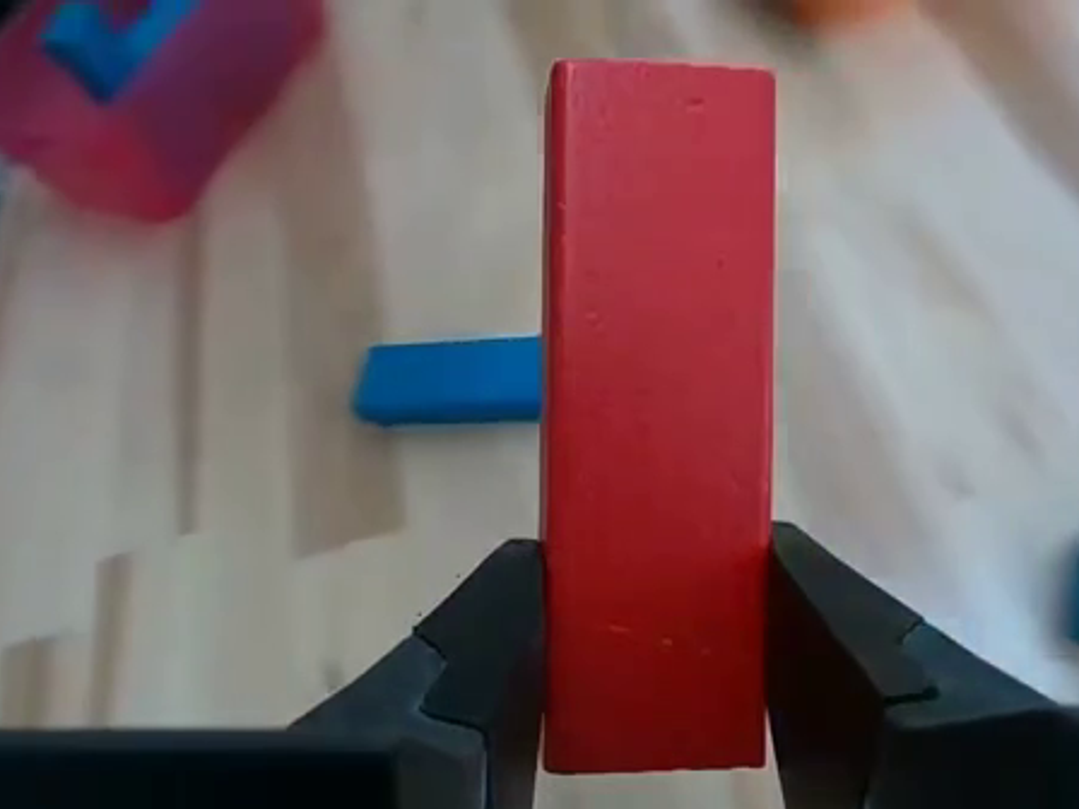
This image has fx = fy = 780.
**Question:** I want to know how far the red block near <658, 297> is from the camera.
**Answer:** 0.096 meters.

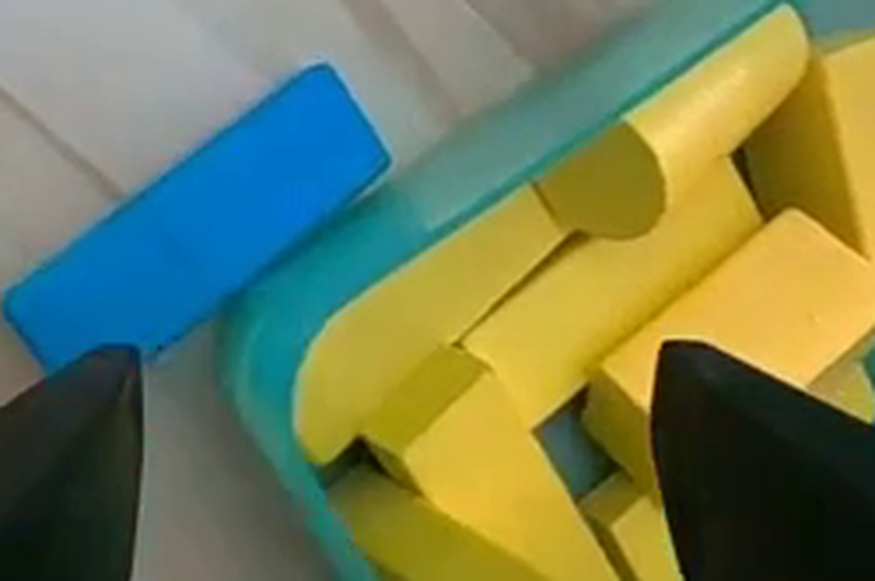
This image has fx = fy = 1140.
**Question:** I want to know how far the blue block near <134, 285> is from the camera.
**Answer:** 0.203 meters.

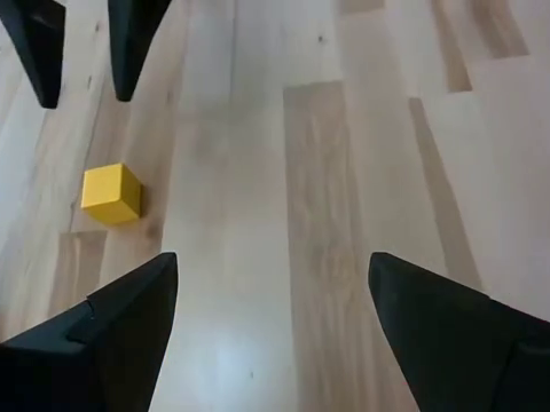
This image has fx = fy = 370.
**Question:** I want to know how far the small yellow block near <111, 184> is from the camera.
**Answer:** 0.251 meters.

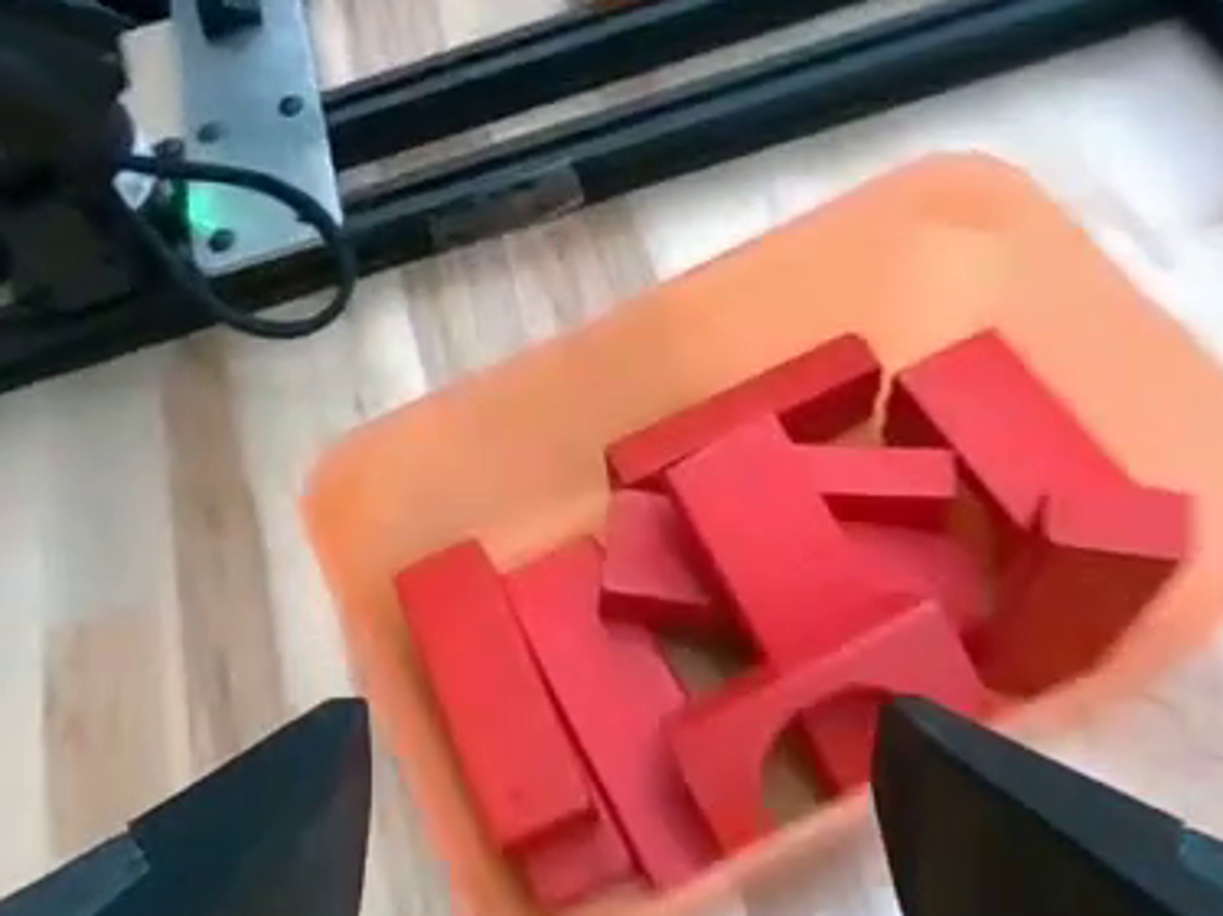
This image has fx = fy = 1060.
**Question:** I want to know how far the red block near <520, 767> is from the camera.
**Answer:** 0.237 meters.

